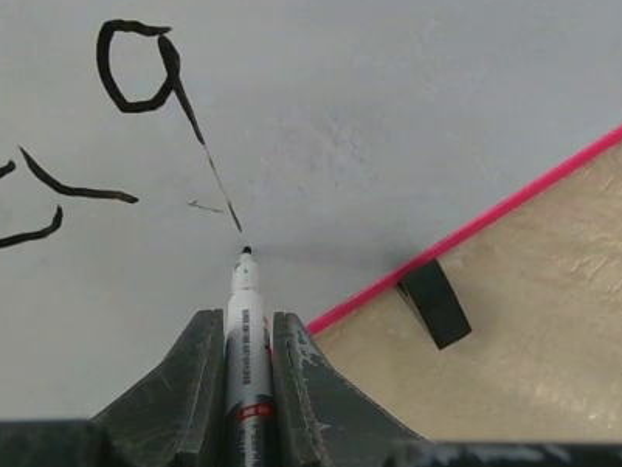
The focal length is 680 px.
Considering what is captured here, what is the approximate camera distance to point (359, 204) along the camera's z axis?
0.642 ft

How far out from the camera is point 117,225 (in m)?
0.176

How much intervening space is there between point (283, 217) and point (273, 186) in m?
0.011

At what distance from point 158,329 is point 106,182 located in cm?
5.6

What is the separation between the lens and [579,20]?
180mm

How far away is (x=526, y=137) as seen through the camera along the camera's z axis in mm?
199

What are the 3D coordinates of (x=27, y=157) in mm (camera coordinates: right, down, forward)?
(-69, -18, 157)

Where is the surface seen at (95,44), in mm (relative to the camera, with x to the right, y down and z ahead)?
(-48, -42, 145)

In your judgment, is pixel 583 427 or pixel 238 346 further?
pixel 583 427

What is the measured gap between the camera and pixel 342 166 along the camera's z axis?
0.186 meters

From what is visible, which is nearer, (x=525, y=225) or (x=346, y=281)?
(x=346, y=281)

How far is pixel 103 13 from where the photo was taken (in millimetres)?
141

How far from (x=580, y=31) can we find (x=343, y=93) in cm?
6.7

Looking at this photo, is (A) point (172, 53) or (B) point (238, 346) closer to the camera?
(B) point (238, 346)

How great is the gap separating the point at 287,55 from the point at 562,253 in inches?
5.18

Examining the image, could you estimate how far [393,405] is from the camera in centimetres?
24.1

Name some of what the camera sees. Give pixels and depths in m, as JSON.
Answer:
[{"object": "marker", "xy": [248, 352], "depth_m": 0.116}]

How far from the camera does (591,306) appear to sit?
0.235 m
